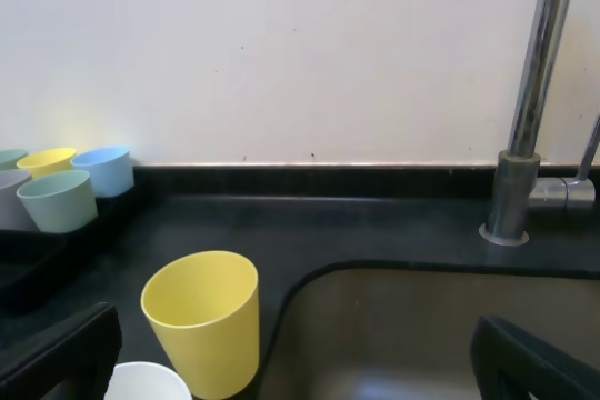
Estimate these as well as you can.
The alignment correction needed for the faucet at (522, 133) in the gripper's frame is 20.9 centimetres to the right and 3.2 centimetres down.
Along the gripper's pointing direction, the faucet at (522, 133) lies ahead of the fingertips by 26.8 centimetres.
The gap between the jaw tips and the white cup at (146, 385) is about 13.5 centimetres.
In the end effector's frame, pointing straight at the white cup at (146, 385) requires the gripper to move down.
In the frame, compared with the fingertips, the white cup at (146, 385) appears lower.
